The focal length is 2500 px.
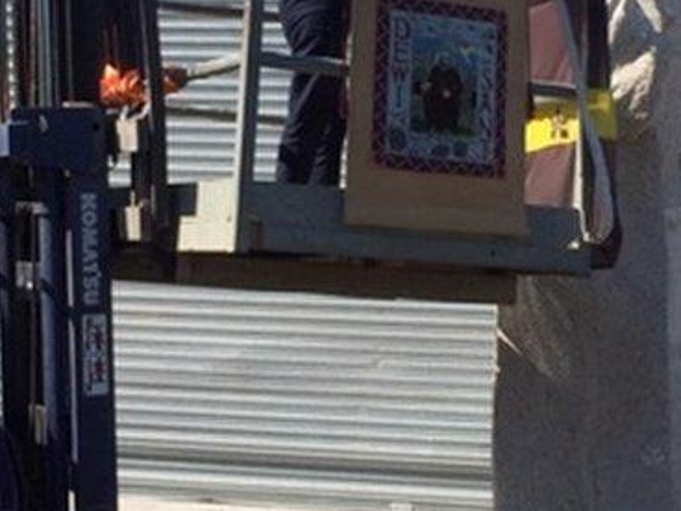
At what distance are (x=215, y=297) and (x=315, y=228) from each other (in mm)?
6003

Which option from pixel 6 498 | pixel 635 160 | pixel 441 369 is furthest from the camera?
pixel 441 369

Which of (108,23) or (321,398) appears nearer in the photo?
(108,23)

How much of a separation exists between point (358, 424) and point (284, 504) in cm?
62

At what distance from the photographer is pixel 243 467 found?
14.0 meters

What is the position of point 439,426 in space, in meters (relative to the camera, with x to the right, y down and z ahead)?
(0.54, 0.94, 13.74)

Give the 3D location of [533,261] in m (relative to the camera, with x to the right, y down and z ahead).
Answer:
(0.67, 0.02, 8.65)

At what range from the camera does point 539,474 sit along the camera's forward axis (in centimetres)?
968

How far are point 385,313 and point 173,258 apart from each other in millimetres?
5513

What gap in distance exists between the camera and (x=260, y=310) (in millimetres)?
14045

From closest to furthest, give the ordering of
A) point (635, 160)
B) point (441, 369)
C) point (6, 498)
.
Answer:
point (6, 498), point (635, 160), point (441, 369)

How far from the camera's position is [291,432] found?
14.0 metres

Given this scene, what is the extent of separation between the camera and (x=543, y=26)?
9.27m

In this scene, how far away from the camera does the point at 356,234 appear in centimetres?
824

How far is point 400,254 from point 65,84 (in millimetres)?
1246

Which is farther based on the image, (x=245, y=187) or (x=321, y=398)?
(x=321, y=398)

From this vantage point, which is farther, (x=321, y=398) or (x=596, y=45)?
(x=321, y=398)

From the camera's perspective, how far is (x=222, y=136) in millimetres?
14053

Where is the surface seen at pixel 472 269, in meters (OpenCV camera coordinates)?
(0.47, 0.05, 8.83)

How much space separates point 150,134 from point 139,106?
4.7 inches

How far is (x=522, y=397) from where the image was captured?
966 cm

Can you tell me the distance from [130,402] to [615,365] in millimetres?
5218

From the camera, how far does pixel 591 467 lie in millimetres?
9579
